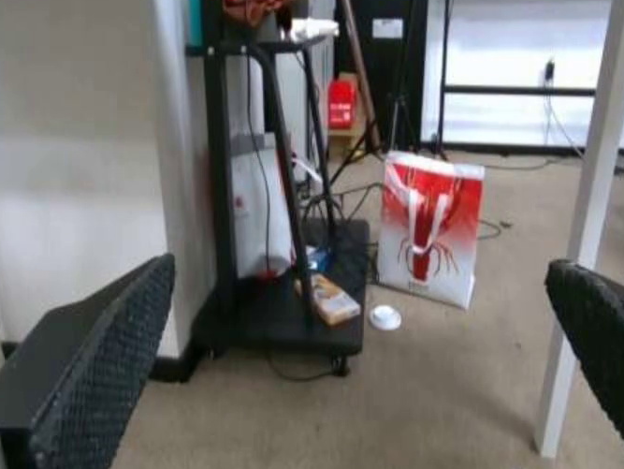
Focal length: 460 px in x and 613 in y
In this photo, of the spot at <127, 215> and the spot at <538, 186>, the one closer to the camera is the spot at <127, 215>.
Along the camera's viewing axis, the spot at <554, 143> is 108.6 inches out.
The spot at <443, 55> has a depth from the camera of 97.0 inches.
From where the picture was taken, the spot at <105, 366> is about 3.3 inches away.
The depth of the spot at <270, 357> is 45.1 inches.
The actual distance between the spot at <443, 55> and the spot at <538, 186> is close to 28.3 inches.
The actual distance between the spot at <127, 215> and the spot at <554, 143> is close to 103.2 inches.
